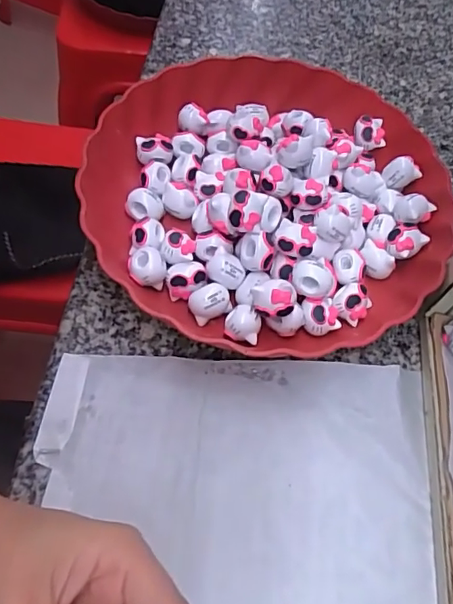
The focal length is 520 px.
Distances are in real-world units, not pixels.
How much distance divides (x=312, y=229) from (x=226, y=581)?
20.4 centimetres

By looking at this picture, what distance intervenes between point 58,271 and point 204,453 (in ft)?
1.32

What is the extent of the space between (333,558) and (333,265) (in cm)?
17.4

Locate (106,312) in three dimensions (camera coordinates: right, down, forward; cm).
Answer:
(-7.5, 0.5, 33.6)

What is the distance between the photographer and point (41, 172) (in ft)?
2.25

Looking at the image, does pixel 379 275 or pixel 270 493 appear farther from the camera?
pixel 379 275

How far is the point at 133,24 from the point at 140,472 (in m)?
0.84

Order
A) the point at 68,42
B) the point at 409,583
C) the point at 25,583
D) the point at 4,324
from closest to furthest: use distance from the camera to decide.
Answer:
the point at 25,583 → the point at 409,583 → the point at 4,324 → the point at 68,42

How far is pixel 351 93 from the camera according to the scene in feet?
1.31

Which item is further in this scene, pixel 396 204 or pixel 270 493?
pixel 396 204

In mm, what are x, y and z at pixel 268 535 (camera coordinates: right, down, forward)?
(23, 119, 278)

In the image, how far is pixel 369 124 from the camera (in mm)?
389

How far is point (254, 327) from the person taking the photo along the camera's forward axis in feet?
1.02

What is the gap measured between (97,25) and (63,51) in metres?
0.08

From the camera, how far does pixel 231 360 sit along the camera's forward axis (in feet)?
1.05

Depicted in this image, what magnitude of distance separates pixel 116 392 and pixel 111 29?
0.83 meters

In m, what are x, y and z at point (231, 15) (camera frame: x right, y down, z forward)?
(0.005, -0.303, 0.520)

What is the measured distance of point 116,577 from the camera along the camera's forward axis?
0.20m

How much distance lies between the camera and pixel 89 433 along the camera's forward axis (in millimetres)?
299

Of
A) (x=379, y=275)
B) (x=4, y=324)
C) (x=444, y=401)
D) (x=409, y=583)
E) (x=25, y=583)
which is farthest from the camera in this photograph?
(x=4, y=324)

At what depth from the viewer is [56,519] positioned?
21.4cm

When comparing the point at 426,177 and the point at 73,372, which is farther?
the point at 426,177

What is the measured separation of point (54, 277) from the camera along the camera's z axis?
62.9cm
